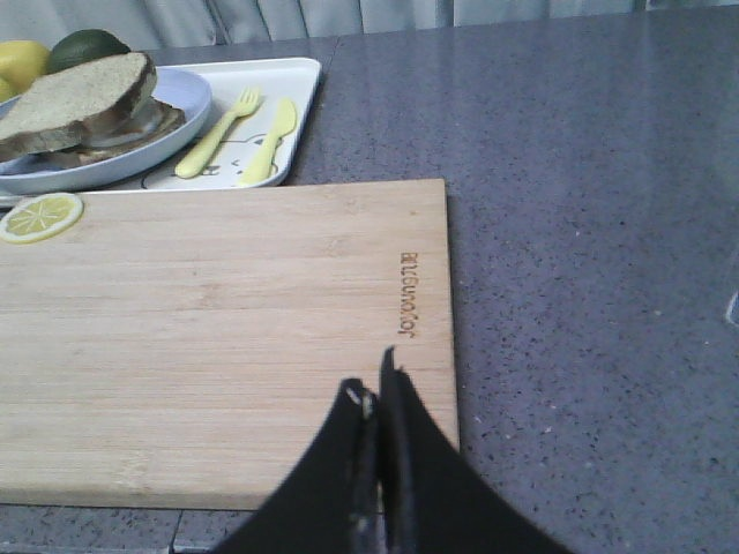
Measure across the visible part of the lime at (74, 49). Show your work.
True span ~ 6.9 cm
Edges: (50, 56), (116, 37)
Apparent span = sqrt((116 - 50)**2 + (56 - 37)**2) = 69 px
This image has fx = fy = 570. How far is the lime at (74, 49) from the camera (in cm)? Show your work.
Depth = focal length * true span / apparent span = 570 * 6.9 / 69 = 57.0 cm
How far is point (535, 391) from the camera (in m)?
0.286
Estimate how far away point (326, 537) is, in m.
0.064
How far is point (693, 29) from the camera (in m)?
0.628
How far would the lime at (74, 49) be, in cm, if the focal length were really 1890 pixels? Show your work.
Depth = focal length * true span / apparent span = 1890 * 6.9 / 69 = 189.0 cm
